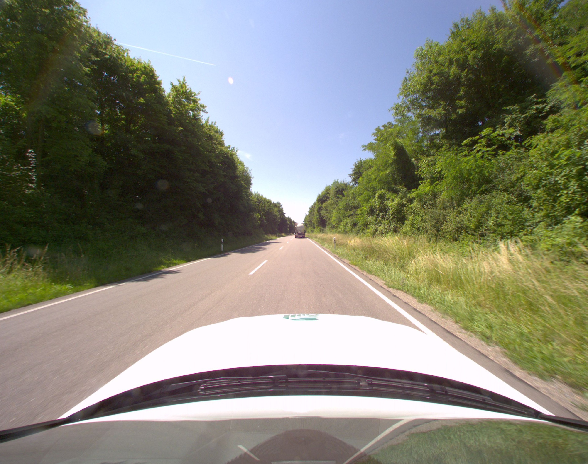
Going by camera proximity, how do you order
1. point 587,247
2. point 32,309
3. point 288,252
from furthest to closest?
point 288,252
point 587,247
point 32,309

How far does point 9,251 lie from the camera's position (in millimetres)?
8271

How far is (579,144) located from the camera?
6.45 m

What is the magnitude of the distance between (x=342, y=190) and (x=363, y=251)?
29647mm

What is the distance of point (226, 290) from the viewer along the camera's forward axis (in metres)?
5.93

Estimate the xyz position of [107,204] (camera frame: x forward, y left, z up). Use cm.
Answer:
(1393, 1207, 164)

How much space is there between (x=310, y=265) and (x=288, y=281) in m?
3.20

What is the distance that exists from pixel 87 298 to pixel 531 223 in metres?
13.2

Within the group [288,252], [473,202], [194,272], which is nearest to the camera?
[194,272]

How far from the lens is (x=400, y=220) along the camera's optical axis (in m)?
17.2

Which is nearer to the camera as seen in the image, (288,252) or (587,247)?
(587,247)

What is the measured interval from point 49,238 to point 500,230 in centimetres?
1841

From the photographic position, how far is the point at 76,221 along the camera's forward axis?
12.2m

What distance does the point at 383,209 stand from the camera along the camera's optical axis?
2014cm

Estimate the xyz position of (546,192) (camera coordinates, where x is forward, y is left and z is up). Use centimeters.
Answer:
(755, -851, 131)

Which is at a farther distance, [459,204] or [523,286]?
[459,204]

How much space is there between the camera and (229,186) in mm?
27826

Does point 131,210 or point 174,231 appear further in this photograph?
point 174,231

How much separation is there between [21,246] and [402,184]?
22.5 meters

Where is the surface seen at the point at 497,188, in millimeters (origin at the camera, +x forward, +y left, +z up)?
(9485, -8609, 1814)

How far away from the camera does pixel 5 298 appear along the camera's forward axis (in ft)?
17.3

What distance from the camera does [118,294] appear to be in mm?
5645

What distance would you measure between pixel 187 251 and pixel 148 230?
10.8 ft
